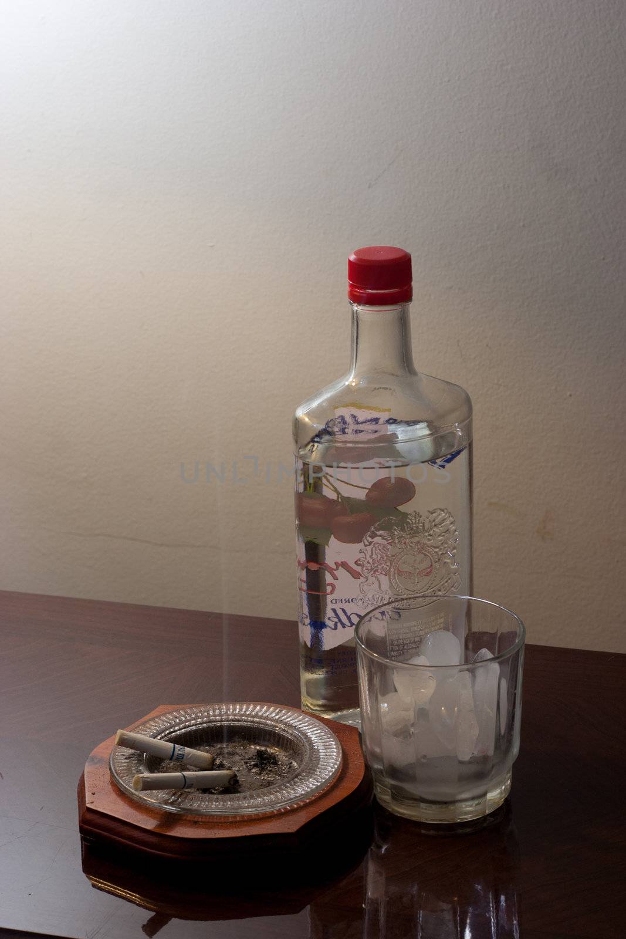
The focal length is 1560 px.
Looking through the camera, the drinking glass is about seven hundred eighty-eight millimetres away.
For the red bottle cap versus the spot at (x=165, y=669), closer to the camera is the red bottle cap.
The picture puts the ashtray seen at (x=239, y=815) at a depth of seven hundred seventy-eight millimetres.
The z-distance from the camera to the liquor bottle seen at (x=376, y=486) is eight hundred seventy-seven millimetres.
